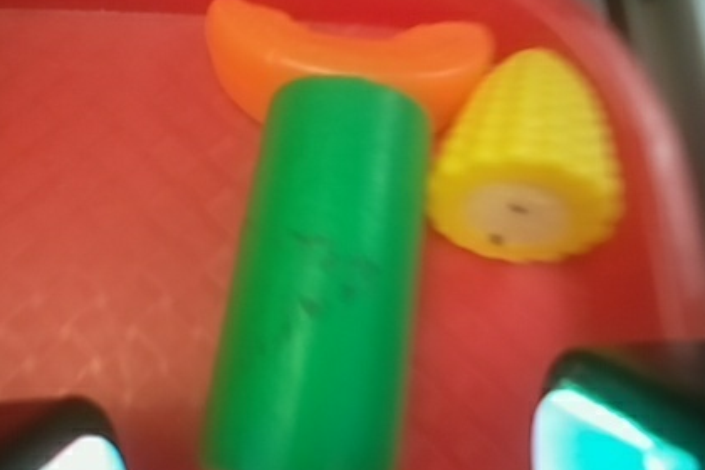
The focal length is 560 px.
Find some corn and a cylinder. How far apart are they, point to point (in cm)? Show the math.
Corn: pixel (531, 156), depth ≈ 9.0 cm
Cylinder: pixel (321, 286), depth ≈ 8.3 cm
Gap in the image plane ≈ 4.0 cm
Depth gap = 9.0 - 8.3 = 0.7 cm
Distance = √(gap in the image plane² + depth gap²) = √(4.0² + 0.7²) = 4.1 cm
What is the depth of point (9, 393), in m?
0.093
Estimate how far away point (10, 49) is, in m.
0.111
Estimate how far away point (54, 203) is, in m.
0.103
